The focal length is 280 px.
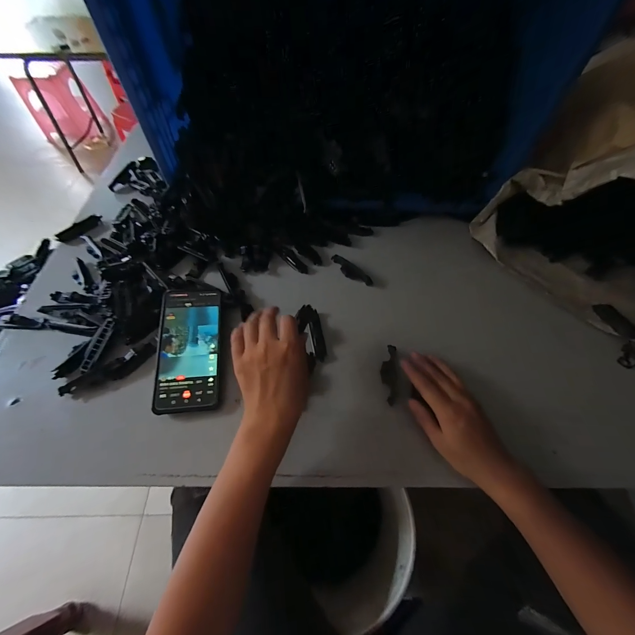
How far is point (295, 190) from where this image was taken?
0.503 metres

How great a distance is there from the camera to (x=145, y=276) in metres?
0.425

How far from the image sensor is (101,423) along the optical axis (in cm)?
34.8

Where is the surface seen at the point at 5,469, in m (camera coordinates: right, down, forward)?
(-0.353, 0.172, 0.314)

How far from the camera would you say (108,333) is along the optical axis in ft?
1.264

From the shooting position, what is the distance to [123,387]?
0.368 meters

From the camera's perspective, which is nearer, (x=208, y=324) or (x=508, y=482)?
(x=508, y=482)

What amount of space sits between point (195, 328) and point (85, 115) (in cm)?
213.0

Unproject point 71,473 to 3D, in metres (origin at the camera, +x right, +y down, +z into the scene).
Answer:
(-0.280, 0.177, 0.316)

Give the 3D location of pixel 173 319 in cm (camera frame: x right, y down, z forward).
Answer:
(-20.0, 0.3, 38.3)

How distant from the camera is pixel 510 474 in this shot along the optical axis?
0.954 ft

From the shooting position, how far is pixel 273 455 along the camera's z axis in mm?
269

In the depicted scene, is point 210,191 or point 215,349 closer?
point 215,349

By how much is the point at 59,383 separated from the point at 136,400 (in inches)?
4.32

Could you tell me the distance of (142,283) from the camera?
1.418 ft

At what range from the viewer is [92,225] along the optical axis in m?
0.519

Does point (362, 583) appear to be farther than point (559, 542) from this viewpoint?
Yes

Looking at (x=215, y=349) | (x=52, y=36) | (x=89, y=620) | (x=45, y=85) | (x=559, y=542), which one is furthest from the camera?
(x=45, y=85)

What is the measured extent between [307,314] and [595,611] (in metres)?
0.384

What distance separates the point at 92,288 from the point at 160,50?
37.9 centimetres

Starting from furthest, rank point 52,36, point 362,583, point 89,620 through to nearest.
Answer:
1. point 52,36
2. point 89,620
3. point 362,583

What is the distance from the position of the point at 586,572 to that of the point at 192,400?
42.6cm

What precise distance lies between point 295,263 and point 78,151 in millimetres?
2002
